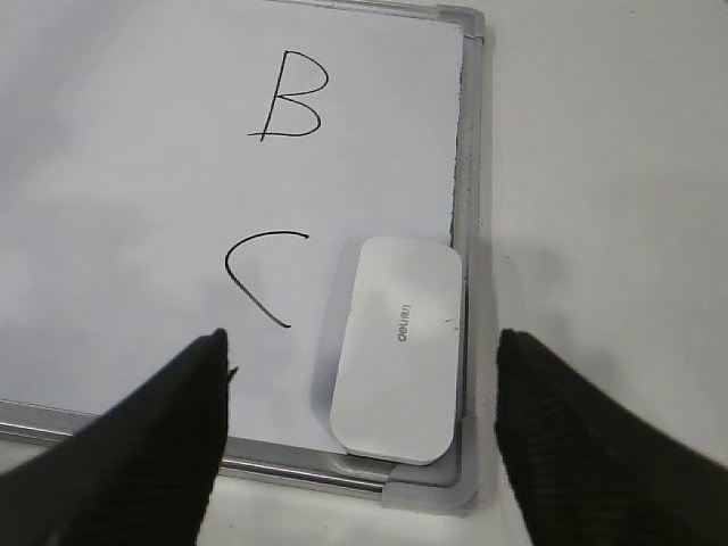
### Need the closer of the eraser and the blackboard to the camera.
eraser

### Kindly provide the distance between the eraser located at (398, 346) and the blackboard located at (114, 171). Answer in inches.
10

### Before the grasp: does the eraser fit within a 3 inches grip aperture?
yes

